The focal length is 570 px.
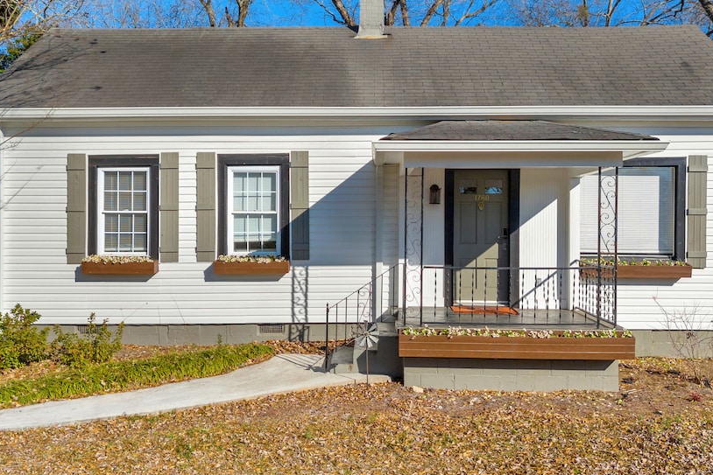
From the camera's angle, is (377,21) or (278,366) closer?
(278,366)

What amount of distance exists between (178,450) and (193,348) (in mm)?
3254

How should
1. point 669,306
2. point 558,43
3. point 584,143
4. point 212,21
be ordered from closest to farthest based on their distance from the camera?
point 584,143 → point 669,306 → point 558,43 → point 212,21

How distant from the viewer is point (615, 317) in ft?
20.5

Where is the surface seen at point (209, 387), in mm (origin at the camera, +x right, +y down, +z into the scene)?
(-1606, 1649, 6286)

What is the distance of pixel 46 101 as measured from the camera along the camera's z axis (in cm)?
799

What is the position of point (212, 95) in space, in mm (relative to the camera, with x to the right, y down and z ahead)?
(-2042, -2015, 8068)

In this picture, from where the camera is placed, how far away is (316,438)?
4.92 m

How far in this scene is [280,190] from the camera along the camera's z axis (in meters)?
7.90

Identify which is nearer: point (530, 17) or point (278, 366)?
point (278, 366)

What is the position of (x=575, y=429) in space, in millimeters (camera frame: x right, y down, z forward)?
(1965, 1723, 5104)

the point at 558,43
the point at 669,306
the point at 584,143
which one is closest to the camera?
the point at 584,143

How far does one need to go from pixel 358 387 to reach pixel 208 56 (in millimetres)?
6042

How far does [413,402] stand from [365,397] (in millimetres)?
518

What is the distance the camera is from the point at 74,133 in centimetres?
796

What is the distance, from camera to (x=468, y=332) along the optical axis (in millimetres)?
6212

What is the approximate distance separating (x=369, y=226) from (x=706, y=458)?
468cm

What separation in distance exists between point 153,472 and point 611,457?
3.55 m

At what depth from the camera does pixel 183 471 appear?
4293 millimetres

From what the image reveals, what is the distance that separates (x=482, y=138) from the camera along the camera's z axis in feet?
21.0

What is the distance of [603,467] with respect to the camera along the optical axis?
4.36 metres

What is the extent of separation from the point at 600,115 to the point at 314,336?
16.2 ft

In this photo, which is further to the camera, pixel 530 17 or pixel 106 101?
pixel 530 17
